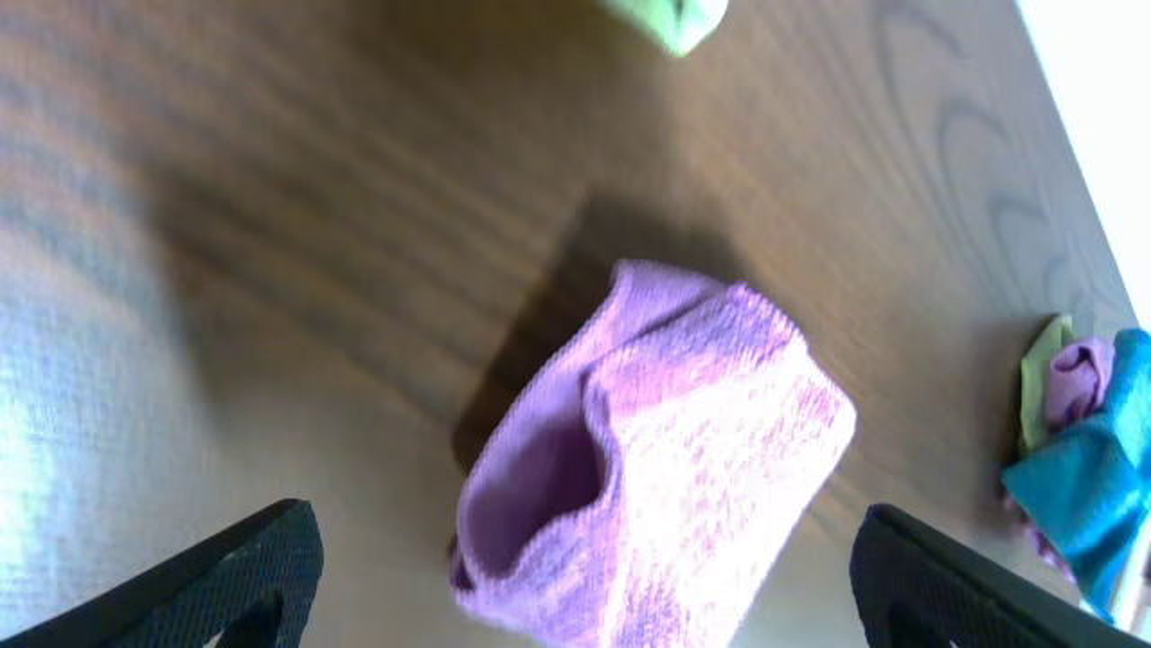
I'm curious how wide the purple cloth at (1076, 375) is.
About 4.8 centimetres
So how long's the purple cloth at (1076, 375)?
About 7.1 centimetres
